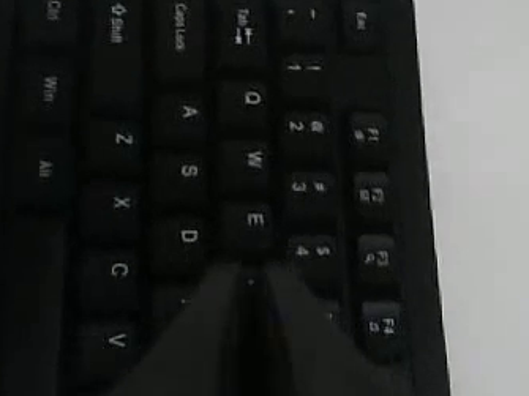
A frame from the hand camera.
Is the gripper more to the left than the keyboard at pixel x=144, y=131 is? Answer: nope
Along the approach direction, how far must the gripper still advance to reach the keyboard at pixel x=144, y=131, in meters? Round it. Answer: About 0.11 m along the axis.
